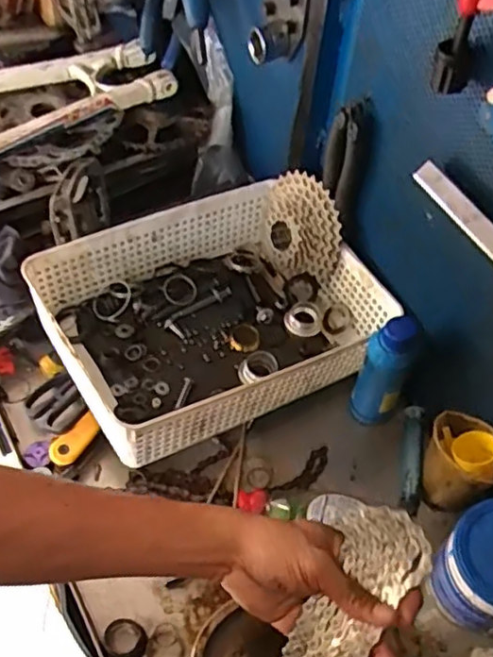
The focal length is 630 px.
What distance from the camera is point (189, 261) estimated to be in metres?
0.783

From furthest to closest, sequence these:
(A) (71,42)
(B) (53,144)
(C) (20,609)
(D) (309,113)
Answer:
(C) (20,609) > (A) (71,42) > (B) (53,144) > (D) (309,113)

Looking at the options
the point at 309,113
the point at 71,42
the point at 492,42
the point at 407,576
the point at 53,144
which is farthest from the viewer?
the point at 71,42

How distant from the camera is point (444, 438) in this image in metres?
0.626

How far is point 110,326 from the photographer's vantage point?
0.700 metres

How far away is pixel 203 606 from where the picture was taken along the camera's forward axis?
22.15 inches

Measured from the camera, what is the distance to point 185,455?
0.654 meters

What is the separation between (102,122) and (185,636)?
61.1 cm

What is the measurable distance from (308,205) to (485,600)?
1.431 ft

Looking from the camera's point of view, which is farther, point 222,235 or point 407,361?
point 222,235

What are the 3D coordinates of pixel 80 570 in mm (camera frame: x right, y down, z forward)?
(-118, 171, 412)

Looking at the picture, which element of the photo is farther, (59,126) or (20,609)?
(20,609)

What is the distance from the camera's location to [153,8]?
0.858 m

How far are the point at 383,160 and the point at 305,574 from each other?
1.363ft

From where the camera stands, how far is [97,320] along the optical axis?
2.326ft

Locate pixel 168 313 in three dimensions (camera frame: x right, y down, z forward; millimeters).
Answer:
(-90, -12, 723)

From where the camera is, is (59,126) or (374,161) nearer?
(374,161)

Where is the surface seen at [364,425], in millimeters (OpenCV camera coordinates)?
(131, 112, 705)

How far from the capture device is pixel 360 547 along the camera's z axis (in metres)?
0.438

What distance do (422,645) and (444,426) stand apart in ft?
0.699

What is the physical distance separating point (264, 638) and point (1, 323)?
17.70 inches

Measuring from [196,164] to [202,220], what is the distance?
0.138 m

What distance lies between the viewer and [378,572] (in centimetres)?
43.2
